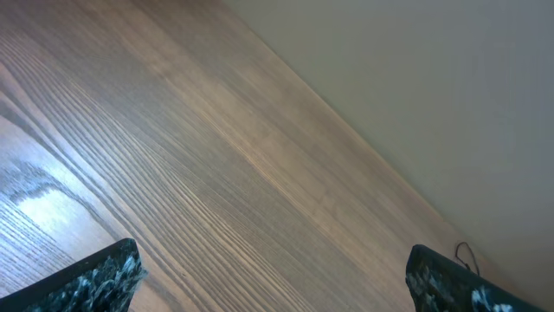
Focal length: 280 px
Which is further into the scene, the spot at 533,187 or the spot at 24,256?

The spot at 533,187

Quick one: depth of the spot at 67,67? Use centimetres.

39.6 centimetres

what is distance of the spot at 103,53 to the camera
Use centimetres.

44.5 centimetres

